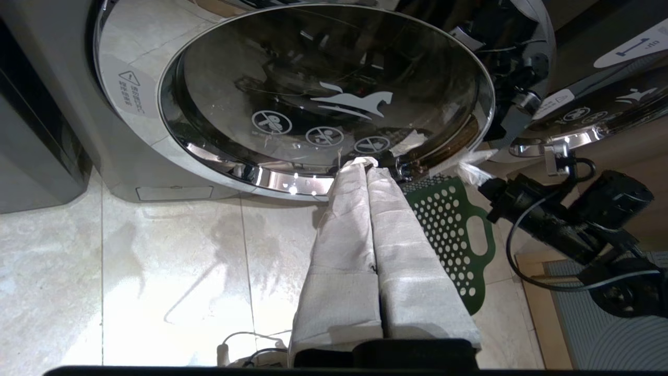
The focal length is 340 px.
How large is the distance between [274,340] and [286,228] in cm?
31.4

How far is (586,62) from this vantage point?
0.500 metres

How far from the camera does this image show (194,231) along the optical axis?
92.7cm

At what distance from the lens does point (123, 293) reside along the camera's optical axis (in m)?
0.813

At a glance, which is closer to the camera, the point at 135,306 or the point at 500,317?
the point at 135,306

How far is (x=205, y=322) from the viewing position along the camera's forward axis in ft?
2.822

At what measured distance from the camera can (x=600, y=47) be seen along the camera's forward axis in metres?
0.470

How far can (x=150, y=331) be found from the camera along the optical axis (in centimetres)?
80.8

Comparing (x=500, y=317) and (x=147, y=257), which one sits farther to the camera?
(x=500, y=317)

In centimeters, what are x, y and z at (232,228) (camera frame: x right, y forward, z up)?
(-28.9, 97.0, -10.8)

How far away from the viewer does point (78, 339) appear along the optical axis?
29.59 inches

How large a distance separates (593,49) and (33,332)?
116.4cm

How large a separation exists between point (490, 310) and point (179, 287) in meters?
1.046

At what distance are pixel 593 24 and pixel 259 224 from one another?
0.858 metres

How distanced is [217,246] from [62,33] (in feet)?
2.328

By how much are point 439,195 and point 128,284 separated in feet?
2.690

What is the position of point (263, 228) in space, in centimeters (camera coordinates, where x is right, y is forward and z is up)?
(-20.9, 100.7, -11.1)

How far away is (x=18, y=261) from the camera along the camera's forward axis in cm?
75.6

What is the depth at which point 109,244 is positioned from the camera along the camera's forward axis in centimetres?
83.7

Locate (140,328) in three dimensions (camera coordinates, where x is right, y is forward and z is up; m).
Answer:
(-0.462, 0.803, -0.328)
